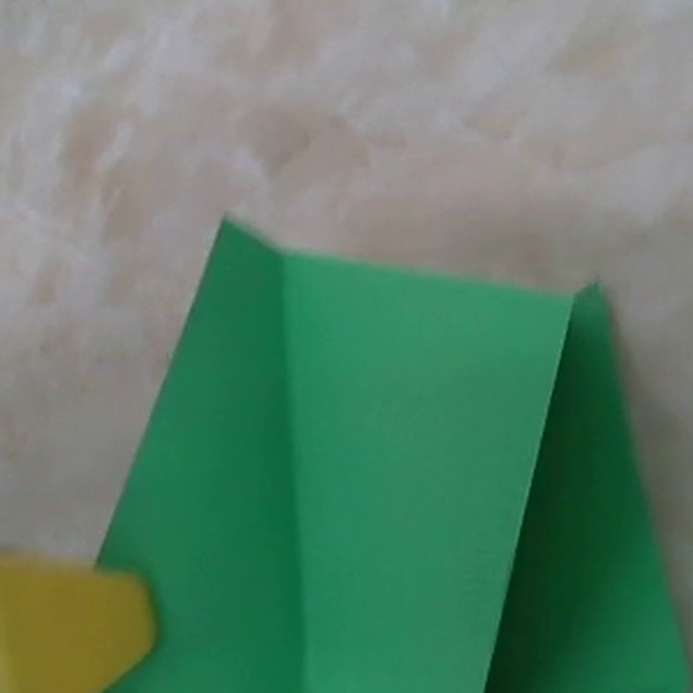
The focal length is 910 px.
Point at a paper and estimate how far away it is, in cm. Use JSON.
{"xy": [527, 641], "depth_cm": 19.7}
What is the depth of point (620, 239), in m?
0.228
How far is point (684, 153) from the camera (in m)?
0.225
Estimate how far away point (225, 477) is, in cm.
17.9
